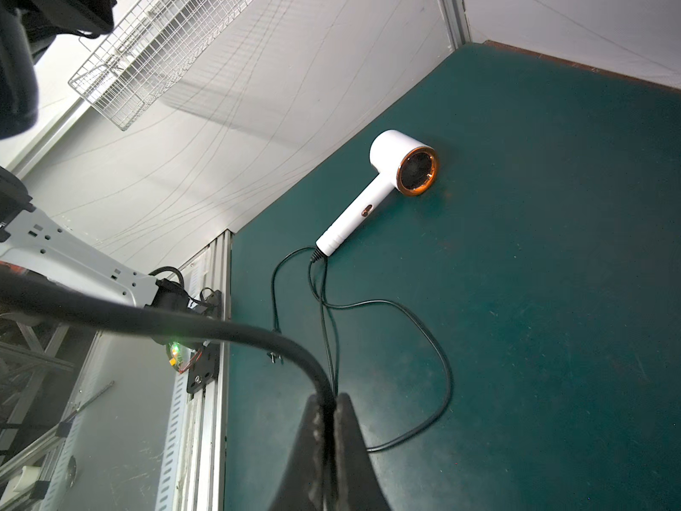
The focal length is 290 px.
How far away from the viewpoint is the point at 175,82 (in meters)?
0.567

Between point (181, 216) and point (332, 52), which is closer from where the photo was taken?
point (332, 52)

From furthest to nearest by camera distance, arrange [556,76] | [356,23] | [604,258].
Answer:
[356,23] > [556,76] > [604,258]

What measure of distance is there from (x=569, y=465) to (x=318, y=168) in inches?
25.21

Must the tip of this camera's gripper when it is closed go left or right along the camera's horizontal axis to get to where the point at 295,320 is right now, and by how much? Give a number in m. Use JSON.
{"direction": "left", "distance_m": 0.071}

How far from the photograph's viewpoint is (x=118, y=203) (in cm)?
68.2

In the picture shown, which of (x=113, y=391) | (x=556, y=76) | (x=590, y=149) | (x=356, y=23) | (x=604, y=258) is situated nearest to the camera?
(x=604, y=258)

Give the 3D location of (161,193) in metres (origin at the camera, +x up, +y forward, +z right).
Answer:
(0.146, 0.696, -0.454)

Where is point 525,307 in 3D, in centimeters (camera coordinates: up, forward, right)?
(-5.2, 32.3, 19.8)

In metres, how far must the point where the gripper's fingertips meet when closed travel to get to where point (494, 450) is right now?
0.257

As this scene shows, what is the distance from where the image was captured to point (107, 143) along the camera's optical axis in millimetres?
598

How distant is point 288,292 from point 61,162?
58.3 cm

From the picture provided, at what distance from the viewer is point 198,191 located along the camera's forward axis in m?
0.718

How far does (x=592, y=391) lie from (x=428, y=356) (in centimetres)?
14.1

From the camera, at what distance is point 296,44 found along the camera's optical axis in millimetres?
585

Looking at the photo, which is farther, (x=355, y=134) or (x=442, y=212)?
(x=355, y=134)

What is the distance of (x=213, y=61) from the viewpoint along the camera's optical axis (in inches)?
22.16

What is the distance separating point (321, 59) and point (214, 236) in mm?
514

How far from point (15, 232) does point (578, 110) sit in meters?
0.759

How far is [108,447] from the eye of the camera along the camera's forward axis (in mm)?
555

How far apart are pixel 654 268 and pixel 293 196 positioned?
61.1 centimetres

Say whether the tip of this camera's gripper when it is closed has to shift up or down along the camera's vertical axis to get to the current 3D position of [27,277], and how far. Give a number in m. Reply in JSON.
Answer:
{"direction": "up", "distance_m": 0.045}

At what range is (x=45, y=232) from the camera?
1.161 ft

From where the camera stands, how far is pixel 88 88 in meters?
0.464

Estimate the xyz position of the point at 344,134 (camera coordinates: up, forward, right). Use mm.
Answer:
(289, 731, 9)

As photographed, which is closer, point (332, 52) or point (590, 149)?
point (590, 149)

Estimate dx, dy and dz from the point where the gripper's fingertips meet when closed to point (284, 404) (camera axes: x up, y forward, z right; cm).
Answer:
(-14.8, 31.1, -7.4)
